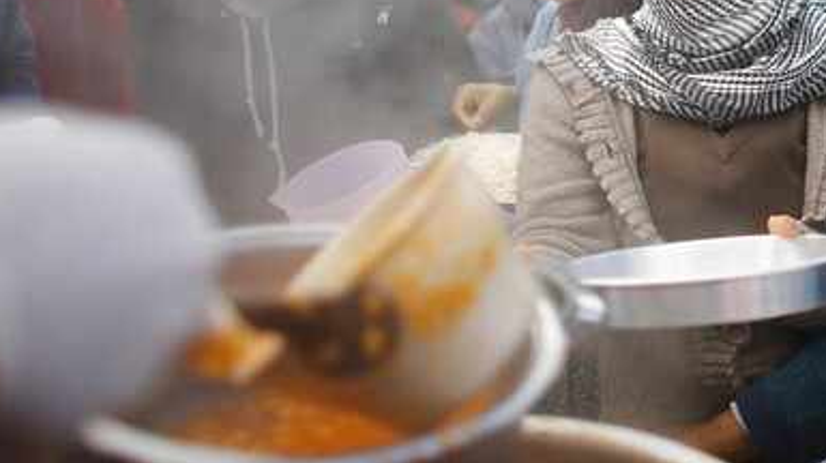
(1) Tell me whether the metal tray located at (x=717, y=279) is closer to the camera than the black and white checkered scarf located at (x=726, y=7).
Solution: yes
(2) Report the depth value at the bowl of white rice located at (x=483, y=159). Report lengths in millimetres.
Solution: 2146 millimetres
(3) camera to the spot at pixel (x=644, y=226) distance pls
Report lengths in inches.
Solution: 64.2 inches
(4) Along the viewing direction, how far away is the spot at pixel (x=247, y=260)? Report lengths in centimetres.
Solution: 100.0 centimetres
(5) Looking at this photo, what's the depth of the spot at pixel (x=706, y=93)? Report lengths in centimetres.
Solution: 168.2 centimetres
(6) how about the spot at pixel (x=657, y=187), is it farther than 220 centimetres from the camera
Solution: no
